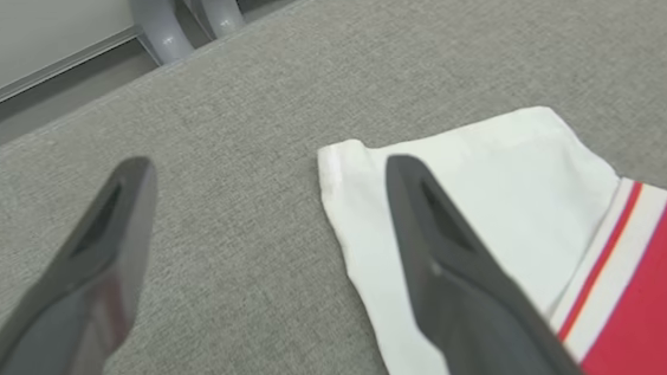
what is distance of the white sleeve at pixel (x=476, y=188) to the camera Answer: 0.256 metres
Need the closer of pixel (x=115, y=20) and pixel (x=276, y=325) to the camera. Answer: pixel (x=276, y=325)
How far back from the lens is pixel (x=296, y=245)? Answer: 0.243 metres
Pixel (x=384, y=308) vs pixel (x=661, y=109): is the first one nearer the camera? (yes/no) Answer: yes
What's the camera depth reading for pixel (x=628, y=163)? Answer: 0.275 metres
